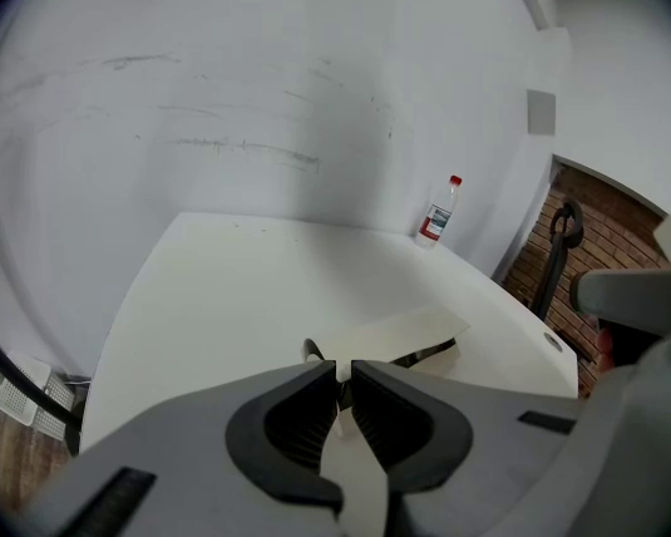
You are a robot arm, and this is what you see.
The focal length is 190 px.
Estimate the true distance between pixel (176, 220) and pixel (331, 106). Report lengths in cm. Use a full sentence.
As the crow flies, pixel (176, 220) to pixel (331, 106) is 38.9 cm.

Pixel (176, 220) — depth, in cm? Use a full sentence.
From where the picture was taken, pixel (176, 220) is about 29.5 cm away.

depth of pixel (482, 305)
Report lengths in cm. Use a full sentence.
Pixel (482, 305) sits 35.6 cm from the camera.

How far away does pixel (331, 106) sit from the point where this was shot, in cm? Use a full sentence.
Pixel (331, 106) appears at a camera distance of 32.3 cm.

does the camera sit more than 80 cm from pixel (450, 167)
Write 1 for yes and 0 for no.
0

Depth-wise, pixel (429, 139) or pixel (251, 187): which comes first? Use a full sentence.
Of the two, pixel (429, 139) and pixel (251, 187), the one nearest the camera is pixel (251, 187).

